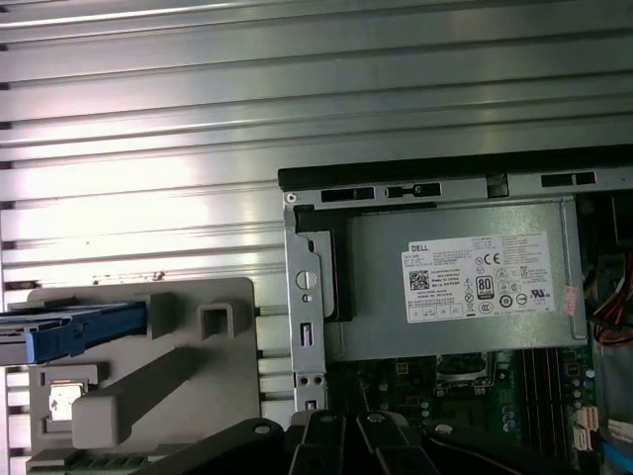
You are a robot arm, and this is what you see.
- I'm checking: the light-blue rail at pixel (87,330) further than 50 cm from the camera?
A. Yes
B. No
- B
- Depth estimate for the disk at pixel (40,332), please.
A. 13.1 cm
B. 53.5 cm
C. 33.5 cm
D. 21.0 cm
- D
- How far is it from the grey holder at pixel (148,385) over to the light-blue rail at pixel (87,330)?
A. 6.1 cm
B. 3.3 cm
- A
- Which one is closer up, the spot at (126,240) or the grey holder at pixel (148,385)?
A. the spot at (126,240)
B. the grey holder at pixel (148,385)
- B
- which is nearer, the spot at (138,307) or the spot at (33,285)
A. the spot at (33,285)
B. the spot at (138,307)
- B
- For this image, determine the depth of the spot at (494,444).
A. 10.0 cm
B. 64.2 cm
C. 34.6 cm
D. 18.6 cm
- A
